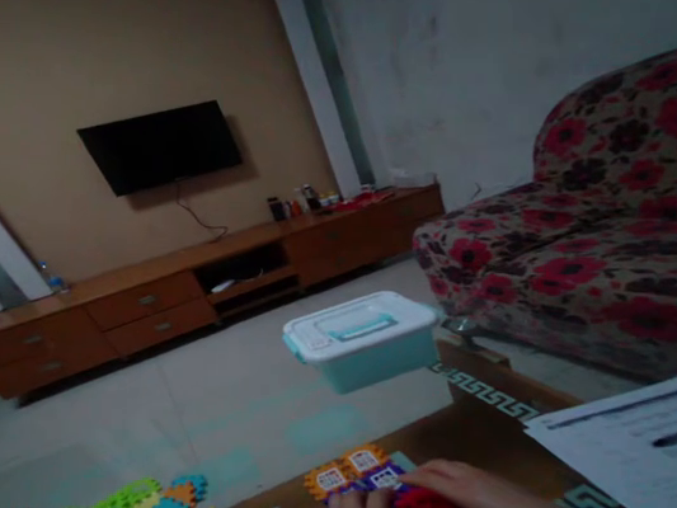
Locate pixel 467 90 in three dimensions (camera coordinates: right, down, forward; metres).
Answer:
(0.587, -1.036, 2.185)

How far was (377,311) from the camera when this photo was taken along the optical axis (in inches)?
29.85

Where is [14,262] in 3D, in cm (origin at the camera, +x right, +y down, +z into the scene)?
(-162.5, 4.6, 176.8)

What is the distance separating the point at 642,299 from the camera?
979mm

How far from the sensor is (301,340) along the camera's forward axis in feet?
2.279

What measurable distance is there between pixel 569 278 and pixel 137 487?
1066mm

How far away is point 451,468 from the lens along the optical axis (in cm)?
39.3

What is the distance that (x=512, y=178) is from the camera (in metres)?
2.287

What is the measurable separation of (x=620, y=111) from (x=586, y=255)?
2.227 feet

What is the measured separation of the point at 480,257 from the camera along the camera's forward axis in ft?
4.191

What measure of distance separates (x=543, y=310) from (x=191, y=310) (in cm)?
145.5

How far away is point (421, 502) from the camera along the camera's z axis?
429 millimetres

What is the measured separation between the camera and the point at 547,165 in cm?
166.6

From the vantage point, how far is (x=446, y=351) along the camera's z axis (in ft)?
2.964

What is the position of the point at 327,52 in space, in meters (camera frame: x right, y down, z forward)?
(-0.085, -1.445, 2.347)

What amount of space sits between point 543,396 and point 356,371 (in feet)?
1.217
